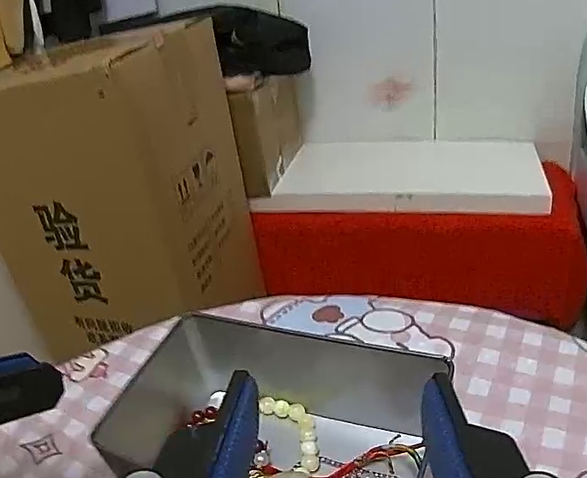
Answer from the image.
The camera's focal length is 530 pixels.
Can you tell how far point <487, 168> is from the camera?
approximately 117.7 centimetres
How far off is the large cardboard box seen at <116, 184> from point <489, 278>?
approximately 79.6 centimetres
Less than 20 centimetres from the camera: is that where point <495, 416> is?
nope
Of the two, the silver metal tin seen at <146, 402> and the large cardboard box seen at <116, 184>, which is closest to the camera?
the silver metal tin
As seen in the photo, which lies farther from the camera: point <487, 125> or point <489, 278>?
point <487, 125>
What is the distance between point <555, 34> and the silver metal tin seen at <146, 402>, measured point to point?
approximately 125.6 centimetres
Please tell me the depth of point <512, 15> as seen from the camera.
approximately 112.1 centimetres
